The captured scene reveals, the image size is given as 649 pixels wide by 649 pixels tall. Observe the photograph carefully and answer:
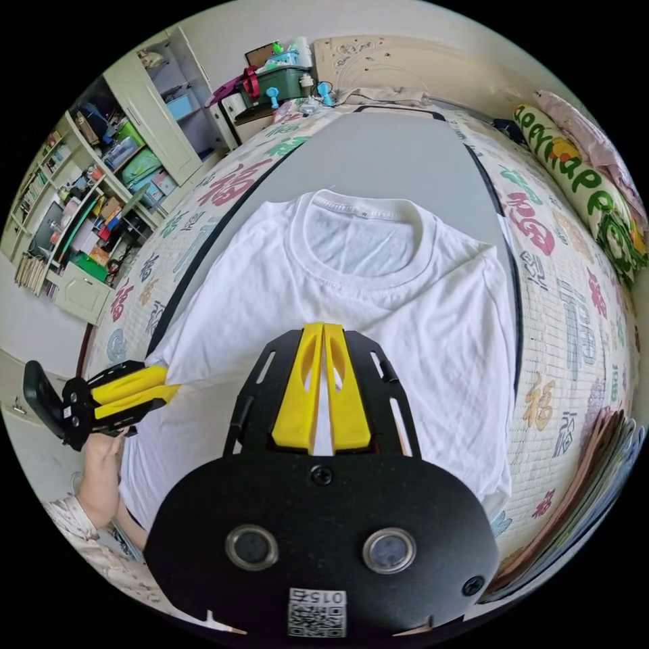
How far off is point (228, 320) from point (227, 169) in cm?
67.5

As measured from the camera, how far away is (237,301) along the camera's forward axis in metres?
0.241

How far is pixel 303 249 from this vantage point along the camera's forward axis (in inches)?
9.64

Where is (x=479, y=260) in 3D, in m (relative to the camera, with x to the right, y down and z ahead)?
(0.185, -0.082, 0.176)

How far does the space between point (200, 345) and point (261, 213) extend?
0.787ft

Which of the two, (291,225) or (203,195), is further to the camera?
(203,195)

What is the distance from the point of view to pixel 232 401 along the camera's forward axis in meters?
0.198

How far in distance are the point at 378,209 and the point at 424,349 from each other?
20.4 centimetres

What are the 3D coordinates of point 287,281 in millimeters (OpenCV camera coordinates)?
(-48, -59, 232)

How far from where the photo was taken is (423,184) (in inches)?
10.32

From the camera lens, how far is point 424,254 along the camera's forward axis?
0.679 feet

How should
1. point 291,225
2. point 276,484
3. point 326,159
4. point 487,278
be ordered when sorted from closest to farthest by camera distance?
point 276,484 < point 487,278 < point 291,225 < point 326,159

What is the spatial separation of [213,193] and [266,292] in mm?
493

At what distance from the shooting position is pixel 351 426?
0.063m

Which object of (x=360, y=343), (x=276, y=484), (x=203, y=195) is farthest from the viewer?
(x=203, y=195)

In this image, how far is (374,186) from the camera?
10.90 inches

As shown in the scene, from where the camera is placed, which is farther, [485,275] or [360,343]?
[485,275]

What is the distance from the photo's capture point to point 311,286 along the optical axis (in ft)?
0.729

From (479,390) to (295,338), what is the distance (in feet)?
0.611

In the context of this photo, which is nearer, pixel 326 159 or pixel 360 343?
pixel 360 343

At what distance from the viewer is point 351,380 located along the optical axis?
0.080 m

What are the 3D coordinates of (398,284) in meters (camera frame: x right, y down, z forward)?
(0.082, -0.050, 0.204)

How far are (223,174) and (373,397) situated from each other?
2.628 feet
